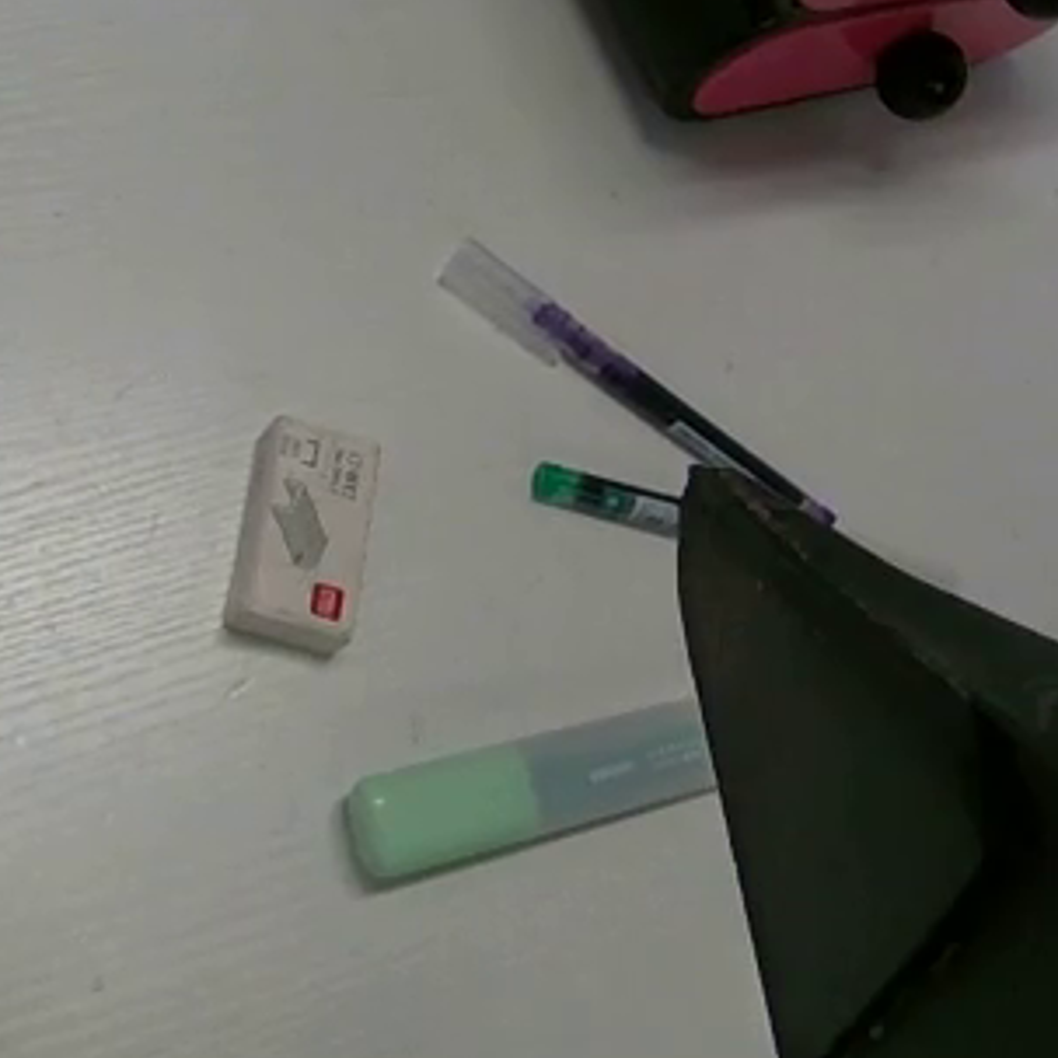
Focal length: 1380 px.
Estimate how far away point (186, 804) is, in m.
0.327
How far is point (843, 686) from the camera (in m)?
0.100
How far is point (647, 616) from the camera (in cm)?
38.9
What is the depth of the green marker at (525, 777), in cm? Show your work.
Physical size ≈ 2.3 cm
Edge pixels: (517, 743), (540, 838)
Apparent size = sqrt((540 - 517)^2 + (838 - 743)^2) = 98 px
Depth = focal length * physical size / apparent size = 1380 * 2.3 / 98 = 32.4 cm
